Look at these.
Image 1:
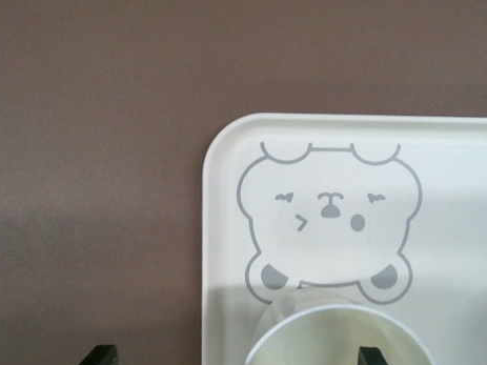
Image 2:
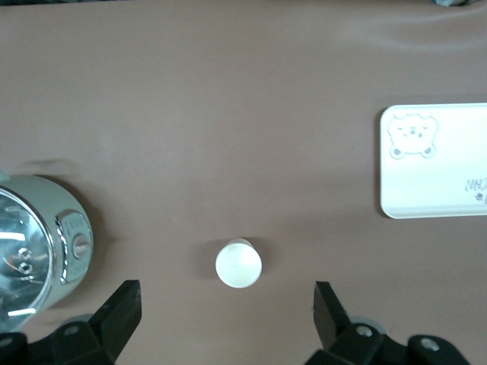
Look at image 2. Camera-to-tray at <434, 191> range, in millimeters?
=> Along the camera's viewing axis, the tray at <434, 191> is 586 mm out.
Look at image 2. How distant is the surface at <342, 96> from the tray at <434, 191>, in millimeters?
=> Taking depth into account, the tray at <434, 191> and the surface at <342, 96> are 264 mm apart.
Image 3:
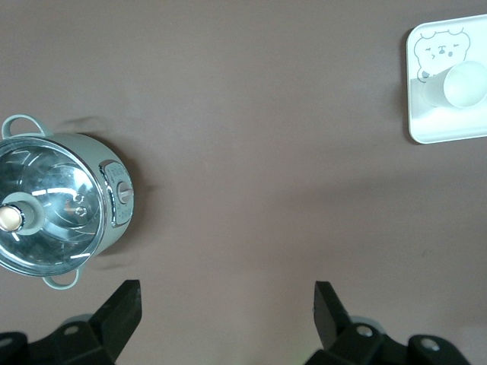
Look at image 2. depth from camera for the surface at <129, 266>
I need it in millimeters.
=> Looking through the camera, the surface at <129, 266> is about 580 mm away.
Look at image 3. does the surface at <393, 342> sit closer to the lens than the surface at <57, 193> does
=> Yes.
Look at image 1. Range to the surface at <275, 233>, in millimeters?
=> Looking through the camera, the surface at <275, 233> is about 224 mm away.
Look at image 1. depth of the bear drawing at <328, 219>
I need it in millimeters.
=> In camera coordinates, the bear drawing at <328, 219> has a depth of 224 mm.
